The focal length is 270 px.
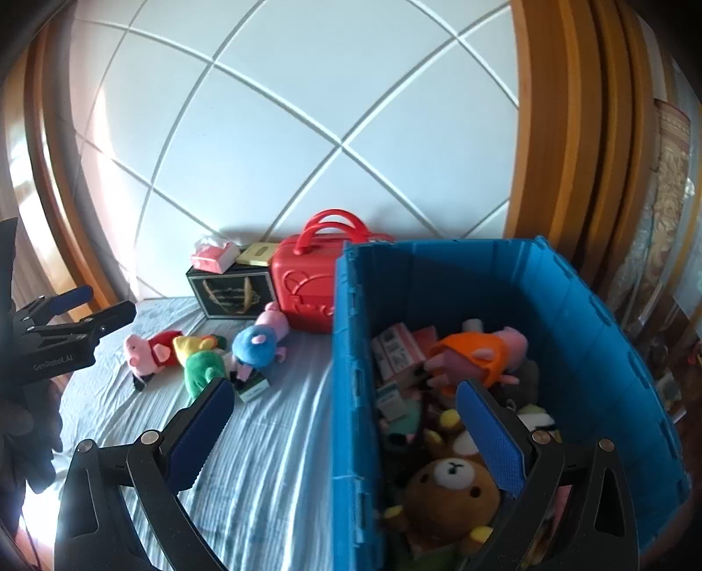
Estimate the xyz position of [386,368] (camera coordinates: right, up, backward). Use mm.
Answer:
(71, -119, -462)

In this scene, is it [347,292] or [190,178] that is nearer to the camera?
[347,292]

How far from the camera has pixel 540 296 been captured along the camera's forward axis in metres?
0.438

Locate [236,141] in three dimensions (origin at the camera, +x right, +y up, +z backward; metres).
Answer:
(-0.285, 0.412, -0.576)

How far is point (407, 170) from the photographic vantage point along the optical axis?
61.5 centimetres

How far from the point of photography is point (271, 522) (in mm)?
357

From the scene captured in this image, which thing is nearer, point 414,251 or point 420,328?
point 414,251

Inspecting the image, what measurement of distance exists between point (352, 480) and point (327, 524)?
1.027 feet

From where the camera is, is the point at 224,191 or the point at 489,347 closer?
the point at 489,347

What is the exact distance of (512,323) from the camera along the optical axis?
0.533m

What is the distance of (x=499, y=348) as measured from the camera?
0.350 meters

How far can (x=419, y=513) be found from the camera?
23.5 centimetres

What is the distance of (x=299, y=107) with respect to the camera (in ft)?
1.716

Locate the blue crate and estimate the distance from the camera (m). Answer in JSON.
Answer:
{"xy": [351, 352], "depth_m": 0.274}

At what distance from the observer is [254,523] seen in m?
0.352

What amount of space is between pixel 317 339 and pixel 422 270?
342mm

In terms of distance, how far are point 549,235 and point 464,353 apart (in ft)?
1.635

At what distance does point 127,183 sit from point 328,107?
27.56 inches
